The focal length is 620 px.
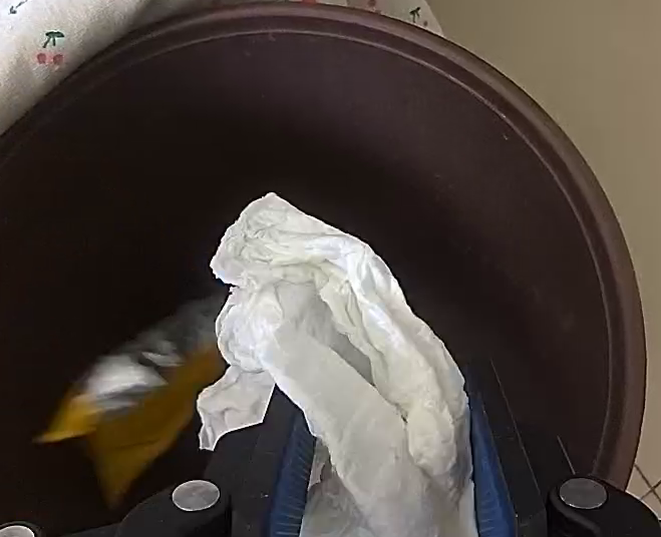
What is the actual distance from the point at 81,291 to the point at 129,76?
109 mm

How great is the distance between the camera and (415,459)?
101 mm

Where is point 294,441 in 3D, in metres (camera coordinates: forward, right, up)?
(0.096, -0.006, -0.028)

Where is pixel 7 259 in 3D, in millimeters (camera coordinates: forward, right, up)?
(235, -137, 1)

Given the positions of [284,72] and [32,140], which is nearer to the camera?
[32,140]

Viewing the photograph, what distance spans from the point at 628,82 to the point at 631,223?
0.479 ft

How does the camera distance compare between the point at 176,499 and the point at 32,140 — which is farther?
the point at 32,140

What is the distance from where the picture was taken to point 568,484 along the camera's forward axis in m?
0.08

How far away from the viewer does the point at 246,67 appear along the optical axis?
0.24m

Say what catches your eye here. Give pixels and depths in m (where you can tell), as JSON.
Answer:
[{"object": "yellow wrapper", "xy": [144, 410]}, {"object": "dark brown trash bin", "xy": [285, 59], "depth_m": 0.235}, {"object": "crumpled white tissue", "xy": [355, 360], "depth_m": 0.113}]

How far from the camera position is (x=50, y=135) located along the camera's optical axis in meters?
0.22

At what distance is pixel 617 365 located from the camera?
16.6 cm

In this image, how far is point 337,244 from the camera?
11.8cm

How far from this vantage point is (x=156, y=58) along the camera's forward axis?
22.3cm

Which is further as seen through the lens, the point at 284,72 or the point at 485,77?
the point at 284,72

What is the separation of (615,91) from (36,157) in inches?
19.23

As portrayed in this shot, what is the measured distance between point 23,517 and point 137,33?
194 millimetres

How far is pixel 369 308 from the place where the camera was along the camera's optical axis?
112 millimetres
